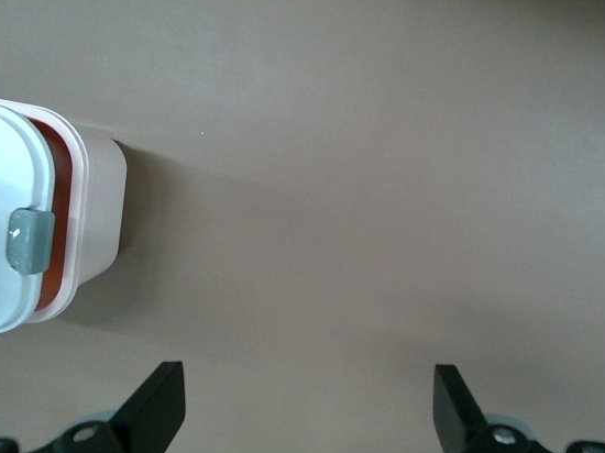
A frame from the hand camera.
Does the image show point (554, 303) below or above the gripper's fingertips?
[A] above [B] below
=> [A] above
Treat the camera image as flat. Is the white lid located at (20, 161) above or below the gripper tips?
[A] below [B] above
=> [B] above
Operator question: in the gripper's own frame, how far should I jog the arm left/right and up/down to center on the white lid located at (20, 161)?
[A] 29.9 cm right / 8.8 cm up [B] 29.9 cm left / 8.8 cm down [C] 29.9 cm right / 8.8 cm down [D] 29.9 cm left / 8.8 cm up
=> [D] 29.9 cm left / 8.8 cm up
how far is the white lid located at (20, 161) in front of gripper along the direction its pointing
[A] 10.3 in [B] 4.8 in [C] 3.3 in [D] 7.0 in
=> [A] 10.3 in
